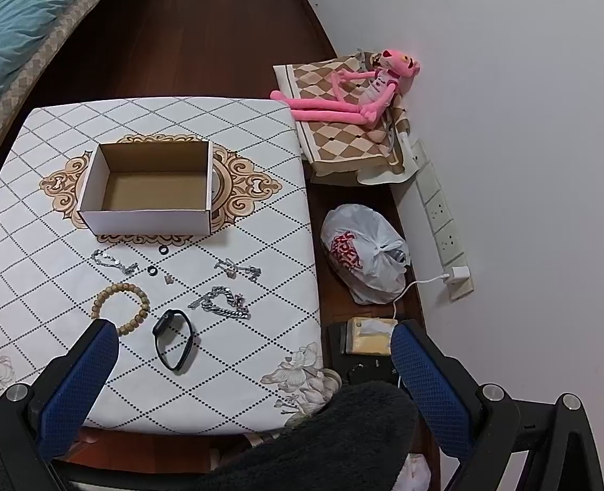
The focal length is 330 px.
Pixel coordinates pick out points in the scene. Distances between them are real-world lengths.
straight-line distance the spot at pixel [211, 255] to the spot at pixel [487, 379] ... 643 millimetres
nearer to lens (the spot at pixel [207, 343] / the spot at pixel [12, 62]) ... the spot at pixel [207, 343]
line length the spot at pixel [96, 105] to the spot at pixel [449, 230] ... 848 millimetres
additional distance the spot at pixel [487, 379] beyond the spot at pixel [211, 255] ... 165 millimetres
point-to-point distance the spot at pixel [417, 258]–the spot at pixel [207, 343] ... 692 millimetres
greater camera distance (the spot at pixel [417, 258], the spot at pixel [449, 230]) ... the spot at pixel [417, 258]
